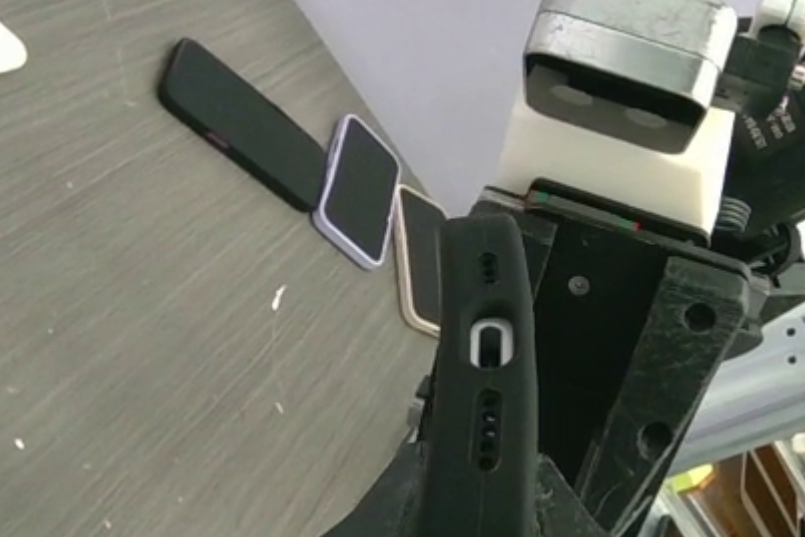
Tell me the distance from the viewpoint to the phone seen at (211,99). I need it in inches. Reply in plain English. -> The phone seen at (211,99) sits 25.7 inches from the camera.
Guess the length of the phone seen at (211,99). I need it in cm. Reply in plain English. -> From one end to the other, the phone seen at (211,99) is roughly 14.8 centimetres.
